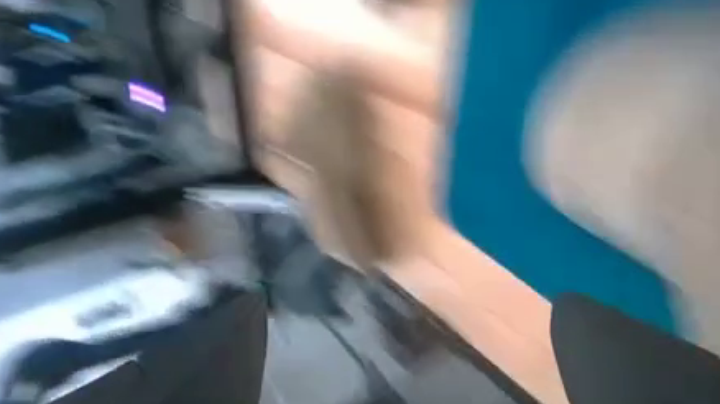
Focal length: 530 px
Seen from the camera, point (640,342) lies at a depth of 3.2 inches.
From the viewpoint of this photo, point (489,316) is 17.5 inches away.
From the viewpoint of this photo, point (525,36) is 12.0 inches away.
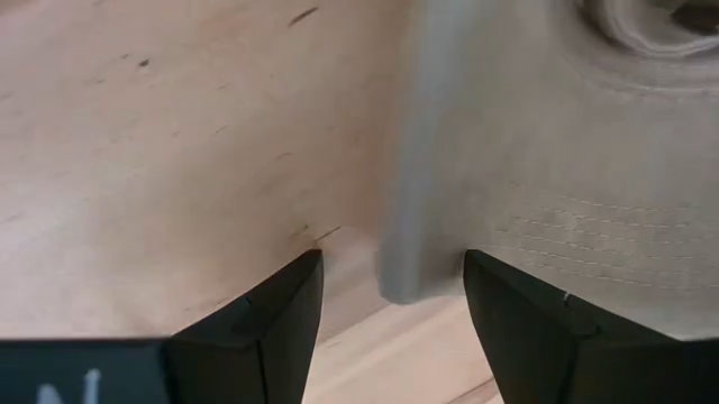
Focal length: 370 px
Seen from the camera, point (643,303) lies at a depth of 5.6 inches.
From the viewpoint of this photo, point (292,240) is 4.2 inches away.
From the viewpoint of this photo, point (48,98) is 3.2 inches away.
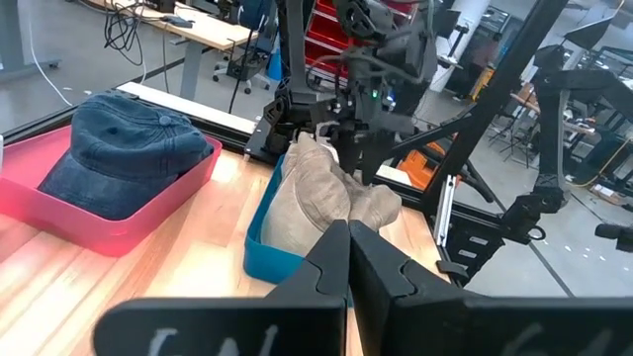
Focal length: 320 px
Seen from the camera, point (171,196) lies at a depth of 17.5 inches.
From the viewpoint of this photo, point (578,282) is 99.3 inches away.
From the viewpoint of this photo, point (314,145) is 17.9 inches away.
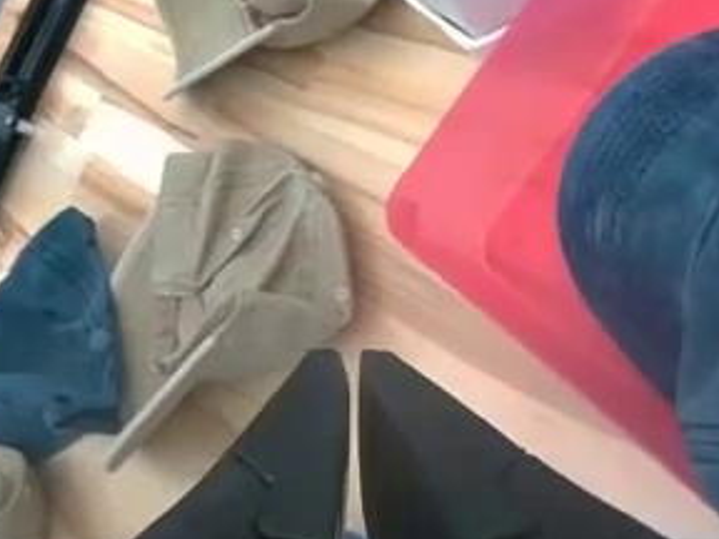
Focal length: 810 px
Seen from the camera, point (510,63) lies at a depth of 14.4 inches.
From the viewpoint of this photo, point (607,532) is 2.5 inches away.
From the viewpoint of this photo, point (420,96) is 18.4 inches away.
